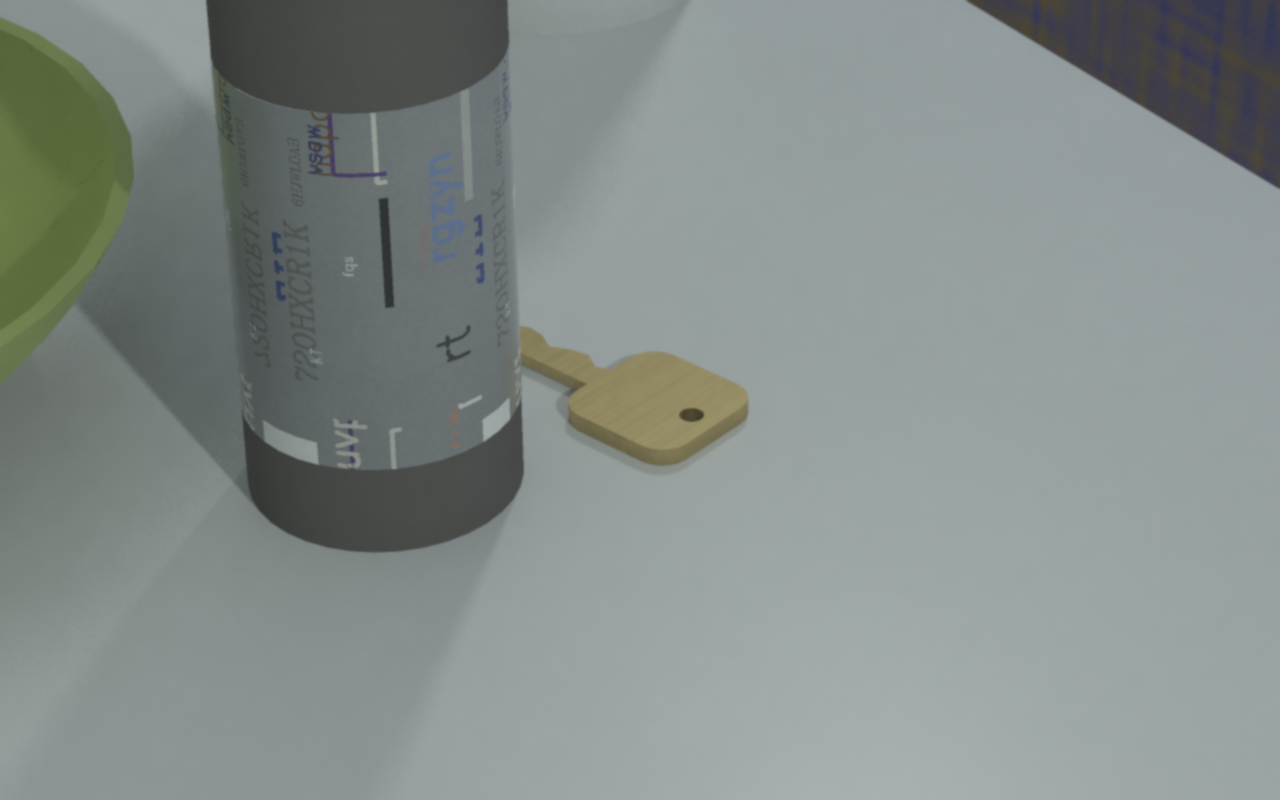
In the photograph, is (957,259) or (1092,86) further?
(1092,86)

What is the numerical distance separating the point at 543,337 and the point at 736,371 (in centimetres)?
3.2

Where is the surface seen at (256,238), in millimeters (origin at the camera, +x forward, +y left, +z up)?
(501, 55, 23)

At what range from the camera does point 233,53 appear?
19.16 inches

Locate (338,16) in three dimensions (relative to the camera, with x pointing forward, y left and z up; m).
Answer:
(0.476, 0.041, 0.052)

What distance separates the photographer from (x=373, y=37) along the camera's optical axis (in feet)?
1.57

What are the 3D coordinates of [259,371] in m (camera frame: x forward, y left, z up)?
(0.515, 0.056, 0.004)

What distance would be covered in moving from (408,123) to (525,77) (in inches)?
6.57

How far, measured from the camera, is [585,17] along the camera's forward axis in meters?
0.66

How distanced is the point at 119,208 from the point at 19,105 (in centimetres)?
5.6

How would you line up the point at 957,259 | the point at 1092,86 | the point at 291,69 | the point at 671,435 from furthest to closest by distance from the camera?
the point at 1092,86
the point at 957,259
the point at 671,435
the point at 291,69

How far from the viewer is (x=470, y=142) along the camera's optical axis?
494mm

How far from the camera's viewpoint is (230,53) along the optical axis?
1.599ft

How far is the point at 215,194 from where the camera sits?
0.61m

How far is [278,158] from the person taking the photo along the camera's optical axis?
0.49 meters

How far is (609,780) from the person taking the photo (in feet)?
1.57

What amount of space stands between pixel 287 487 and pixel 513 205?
0.06 meters

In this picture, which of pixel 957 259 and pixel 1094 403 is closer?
pixel 1094 403

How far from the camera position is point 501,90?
498 mm

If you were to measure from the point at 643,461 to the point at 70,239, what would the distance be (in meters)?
0.10

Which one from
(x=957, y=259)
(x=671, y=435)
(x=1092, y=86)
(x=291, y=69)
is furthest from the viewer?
(x=1092, y=86)

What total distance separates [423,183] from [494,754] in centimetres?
8.0

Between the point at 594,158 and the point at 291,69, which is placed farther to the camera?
the point at 594,158
